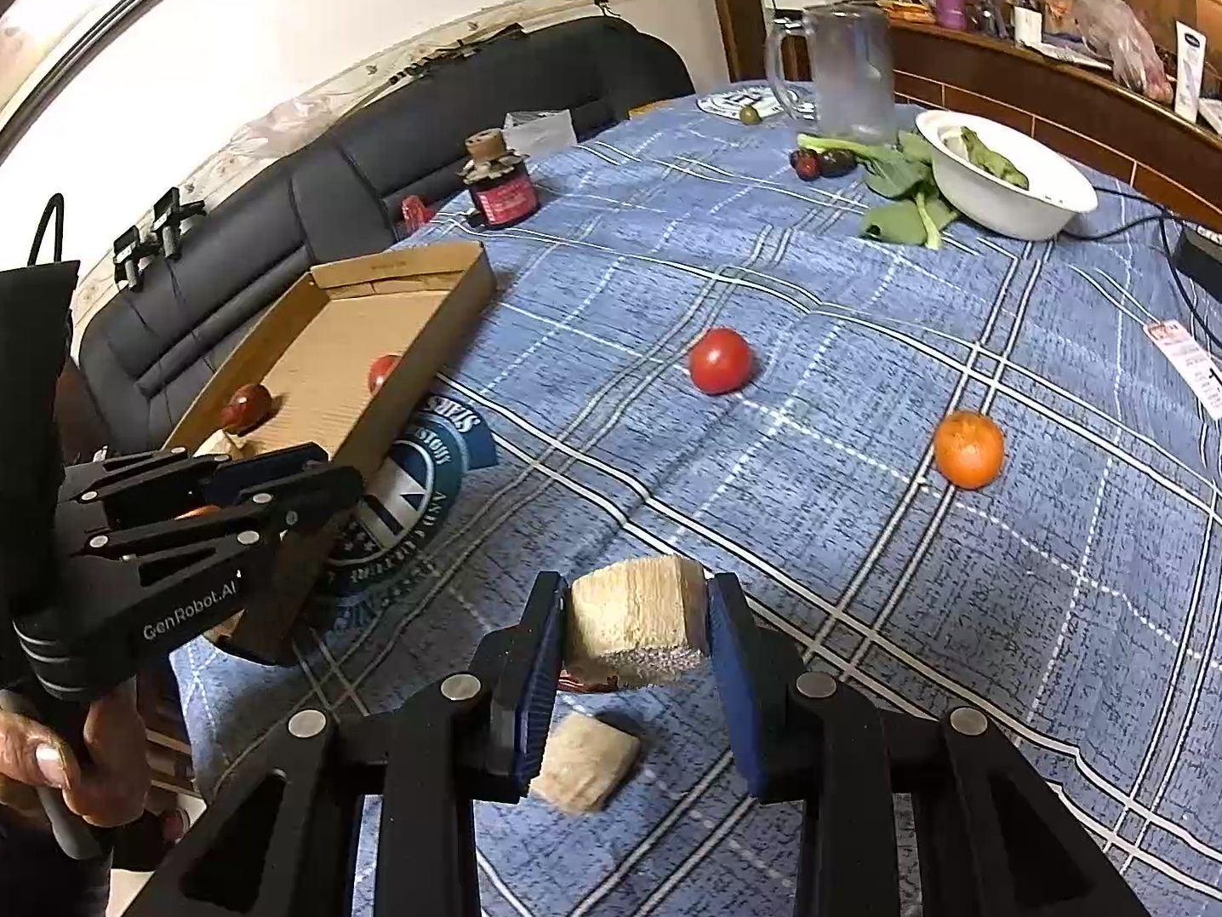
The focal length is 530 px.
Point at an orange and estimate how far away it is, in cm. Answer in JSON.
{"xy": [967, 440], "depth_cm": 17.8}
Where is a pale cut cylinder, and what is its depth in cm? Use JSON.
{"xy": [588, 755], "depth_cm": 14.1}
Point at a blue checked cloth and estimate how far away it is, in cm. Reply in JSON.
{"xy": [943, 579], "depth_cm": 17.0}
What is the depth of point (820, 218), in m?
0.338
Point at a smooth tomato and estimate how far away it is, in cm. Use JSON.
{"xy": [721, 356], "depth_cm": 24.1}
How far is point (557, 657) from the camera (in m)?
0.104
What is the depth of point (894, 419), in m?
0.218
